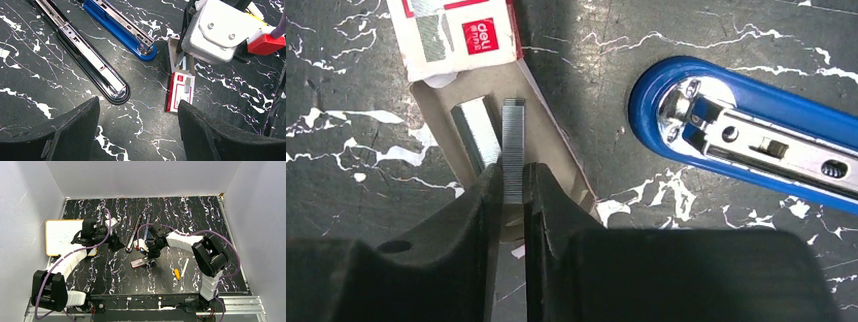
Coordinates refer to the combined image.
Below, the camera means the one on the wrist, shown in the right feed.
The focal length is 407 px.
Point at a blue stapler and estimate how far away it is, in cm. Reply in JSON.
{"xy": [763, 130], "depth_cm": 12.1}
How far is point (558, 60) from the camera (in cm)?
14.6
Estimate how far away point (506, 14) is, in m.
0.127
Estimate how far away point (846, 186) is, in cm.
12.8
